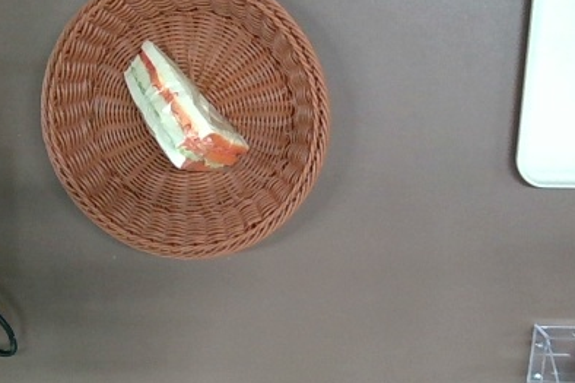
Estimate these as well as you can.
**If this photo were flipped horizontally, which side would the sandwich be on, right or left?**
Right

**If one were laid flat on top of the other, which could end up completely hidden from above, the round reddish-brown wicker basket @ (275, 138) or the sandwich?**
The sandwich

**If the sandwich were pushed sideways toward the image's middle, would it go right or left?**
Right

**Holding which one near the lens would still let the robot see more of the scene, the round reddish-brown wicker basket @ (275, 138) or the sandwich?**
The sandwich

